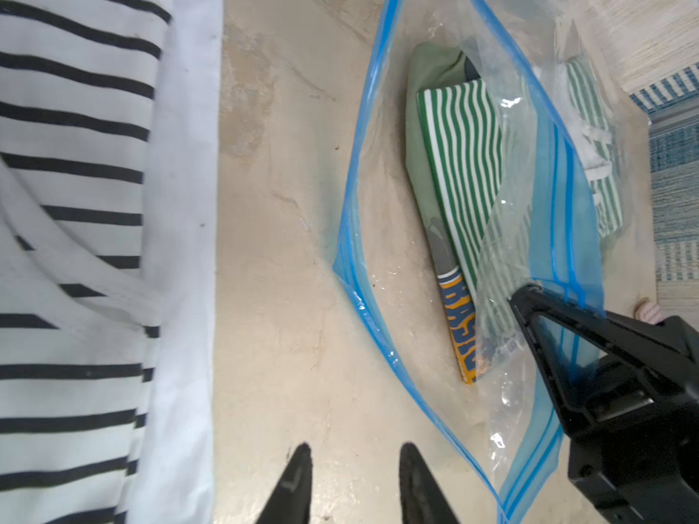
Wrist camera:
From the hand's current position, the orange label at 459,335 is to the right.
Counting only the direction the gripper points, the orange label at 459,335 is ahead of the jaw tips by 14.7 cm.
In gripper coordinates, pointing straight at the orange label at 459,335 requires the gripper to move down.
